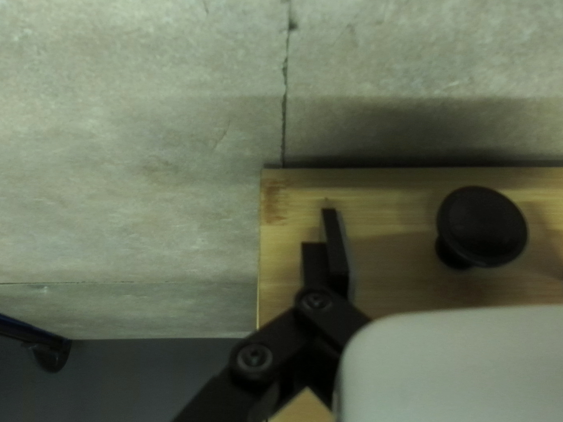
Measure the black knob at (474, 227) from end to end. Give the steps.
Physical size ≈ 3.2 cm
Endpoints: (436, 227), (527, 227)
Size in the image = 527 − 436 = 91 px
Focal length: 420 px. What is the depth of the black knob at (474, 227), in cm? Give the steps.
Depth = focal length × physical size / size in the image = 420 × 3.2 / 91 = 14.8 cm
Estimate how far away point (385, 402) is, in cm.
6.6
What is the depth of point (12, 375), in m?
0.632
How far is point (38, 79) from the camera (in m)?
0.140
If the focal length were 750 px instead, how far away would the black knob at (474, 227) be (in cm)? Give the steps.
Depth = focal length × physical size / size in the image = 750 × 3.2 / 91 = 26.4 cm
